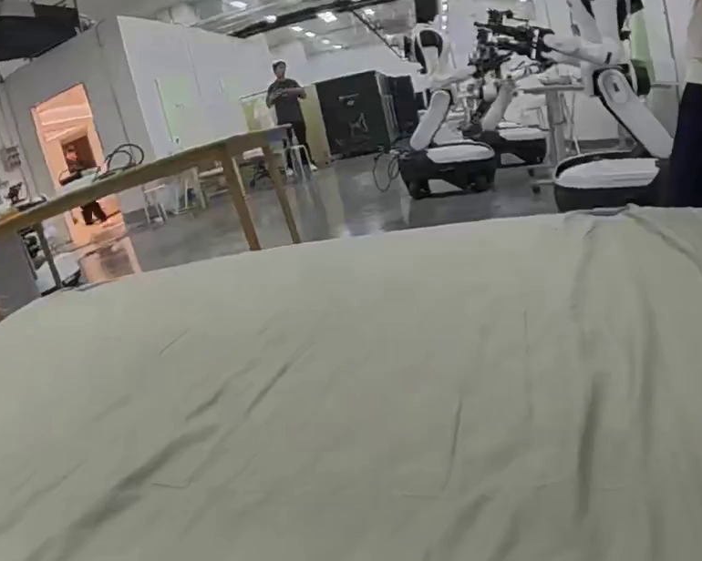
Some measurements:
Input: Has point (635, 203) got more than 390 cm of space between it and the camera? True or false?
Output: false
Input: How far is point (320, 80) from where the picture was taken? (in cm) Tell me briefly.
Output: From the lens, point (320, 80) is about 756 cm away.
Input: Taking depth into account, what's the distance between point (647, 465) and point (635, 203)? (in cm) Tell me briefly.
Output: The straight-line distance between point (647, 465) and point (635, 203) is 222 cm.
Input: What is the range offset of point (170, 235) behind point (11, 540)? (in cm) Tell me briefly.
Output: Behind point (11, 540), at a greater camera distance, sits point (170, 235), by 508 cm.
